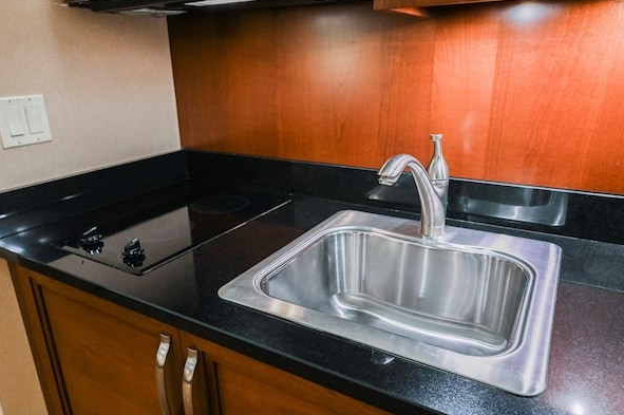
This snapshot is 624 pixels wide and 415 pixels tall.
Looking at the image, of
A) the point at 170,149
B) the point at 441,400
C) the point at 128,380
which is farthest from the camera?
the point at 170,149

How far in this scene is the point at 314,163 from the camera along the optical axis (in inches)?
49.9

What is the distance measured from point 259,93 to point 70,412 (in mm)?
1008

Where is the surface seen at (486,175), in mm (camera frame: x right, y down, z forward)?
(409, -74, 1047)

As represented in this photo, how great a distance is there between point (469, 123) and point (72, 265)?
93 cm

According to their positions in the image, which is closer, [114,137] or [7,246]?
[7,246]

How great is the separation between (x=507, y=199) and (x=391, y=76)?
402 millimetres

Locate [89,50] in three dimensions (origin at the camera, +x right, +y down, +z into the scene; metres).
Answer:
(-0.61, -0.43, 1.21)

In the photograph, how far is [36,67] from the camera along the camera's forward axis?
1.09 metres

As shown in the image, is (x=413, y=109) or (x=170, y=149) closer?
(x=413, y=109)

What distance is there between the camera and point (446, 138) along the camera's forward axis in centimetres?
107

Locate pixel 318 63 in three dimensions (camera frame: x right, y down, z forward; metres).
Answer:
(0.02, -0.39, 1.19)

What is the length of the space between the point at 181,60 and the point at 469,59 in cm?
90

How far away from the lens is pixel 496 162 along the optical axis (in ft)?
3.37

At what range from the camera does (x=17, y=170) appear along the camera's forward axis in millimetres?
1103

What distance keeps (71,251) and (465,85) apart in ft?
3.17

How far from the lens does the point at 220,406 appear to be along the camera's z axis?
2.57 feet

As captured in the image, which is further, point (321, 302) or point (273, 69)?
point (273, 69)

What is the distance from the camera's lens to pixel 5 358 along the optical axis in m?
1.13

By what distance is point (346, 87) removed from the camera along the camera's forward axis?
3.83 ft

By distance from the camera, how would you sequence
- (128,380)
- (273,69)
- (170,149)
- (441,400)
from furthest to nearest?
(170,149)
(273,69)
(128,380)
(441,400)

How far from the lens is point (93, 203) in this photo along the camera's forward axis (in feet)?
4.20

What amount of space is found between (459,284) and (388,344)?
40 cm
